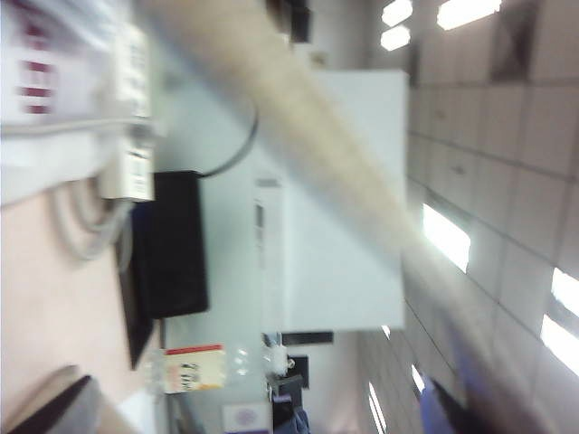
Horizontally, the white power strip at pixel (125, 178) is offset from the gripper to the left.
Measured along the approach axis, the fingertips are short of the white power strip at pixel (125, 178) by 33 centimetres.
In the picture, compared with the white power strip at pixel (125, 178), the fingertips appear lower.
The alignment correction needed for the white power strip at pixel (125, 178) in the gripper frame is 17 centimetres to the left and 9 centimetres down.
